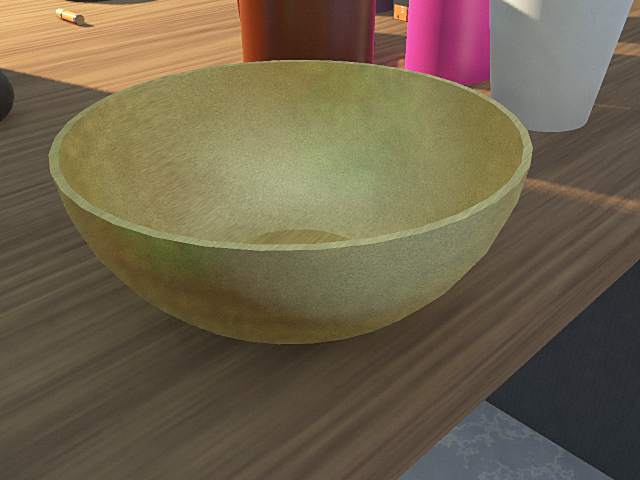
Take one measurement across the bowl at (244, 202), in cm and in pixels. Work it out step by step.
Physical size ≈ 14.3 cm
Edges: (63, 202), (517, 202)
Size in the image = 517 − 63 = 454 px
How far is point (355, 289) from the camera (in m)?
0.184
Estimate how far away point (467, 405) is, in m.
0.247
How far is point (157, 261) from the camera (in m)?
0.184
